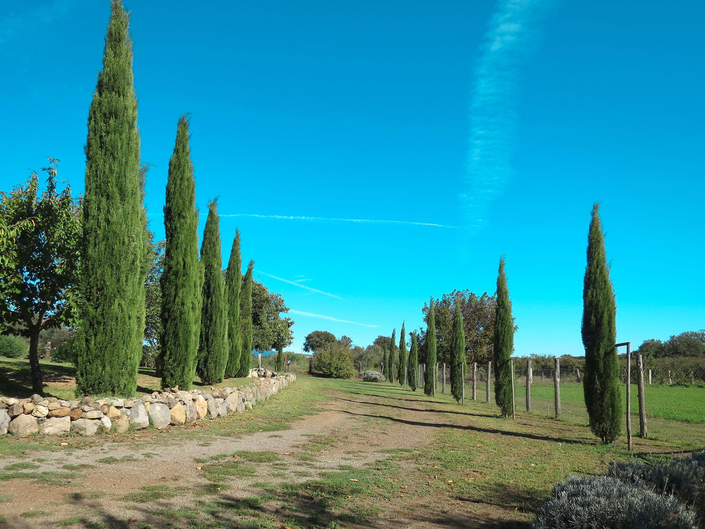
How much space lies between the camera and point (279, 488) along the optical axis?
5250 millimetres

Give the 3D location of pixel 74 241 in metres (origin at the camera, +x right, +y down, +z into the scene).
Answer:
(-6.58, -0.53, 10.41)

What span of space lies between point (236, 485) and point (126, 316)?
5.29 metres

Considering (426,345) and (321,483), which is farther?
(426,345)

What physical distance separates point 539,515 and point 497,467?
11.0ft

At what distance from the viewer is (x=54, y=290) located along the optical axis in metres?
10.5

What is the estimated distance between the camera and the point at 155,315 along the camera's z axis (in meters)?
18.4

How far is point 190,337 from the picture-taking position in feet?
40.0

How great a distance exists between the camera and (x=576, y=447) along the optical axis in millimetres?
9211

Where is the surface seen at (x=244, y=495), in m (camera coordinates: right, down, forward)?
(-1.20, 2.56, 4.89)

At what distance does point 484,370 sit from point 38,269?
3163 cm

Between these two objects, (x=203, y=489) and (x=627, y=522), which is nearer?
(x=627, y=522)

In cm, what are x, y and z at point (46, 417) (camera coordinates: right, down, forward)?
(-492, 246, 707)

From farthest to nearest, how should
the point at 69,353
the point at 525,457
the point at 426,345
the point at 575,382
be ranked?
the point at 575,382, the point at 426,345, the point at 69,353, the point at 525,457

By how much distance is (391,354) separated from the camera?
135 feet

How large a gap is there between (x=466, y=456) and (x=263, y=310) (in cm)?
2708

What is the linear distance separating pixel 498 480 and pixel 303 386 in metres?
19.3

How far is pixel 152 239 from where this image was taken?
20359 millimetres

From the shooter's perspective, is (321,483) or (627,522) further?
(321,483)

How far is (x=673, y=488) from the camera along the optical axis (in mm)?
4023

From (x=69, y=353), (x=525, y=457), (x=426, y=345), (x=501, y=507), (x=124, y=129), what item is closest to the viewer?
(x=501, y=507)

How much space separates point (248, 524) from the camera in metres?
4.03

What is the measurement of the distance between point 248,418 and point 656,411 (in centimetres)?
1535
